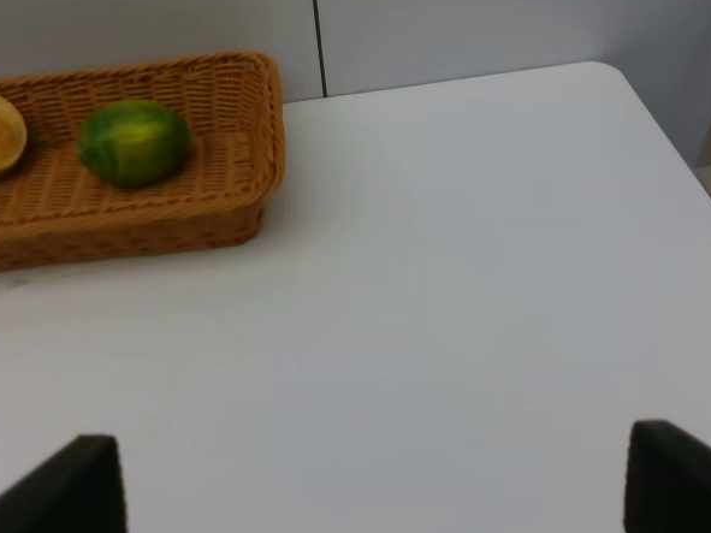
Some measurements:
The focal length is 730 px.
What's the depth of the spot at column 489, row 501 in this frame?
[A] 16.1 cm [B] 25.1 cm [C] 10.3 cm [D] 39.1 cm
Answer:
[D] 39.1 cm
what is distance of the spot at column 380, row 513 to the camera
[A] 146.7 cm [B] 75.6 cm [C] 39.0 cm [D] 284.6 cm
Answer:
[C] 39.0 cm
How far is the spot at column 541, row 10 away from the spot at column 516, row 236?
[A] 11.5 cm [B] 23.6 cm [C] 5.6 cm [D] 2.7 cm
Answer:
[B] 23.6 cm
Looking at this photo, what's the depth of the spot at column 551, row 188?
[A] 56.7 cm [B] 87.3 cm [C] 36.8 cm
Answer:
[A] 56.7 cm
i need the depth for the spot at column 516, row 236
[A] 29.2 cm [B] 53.2 cm
Answer:
[B] 53.2 cm
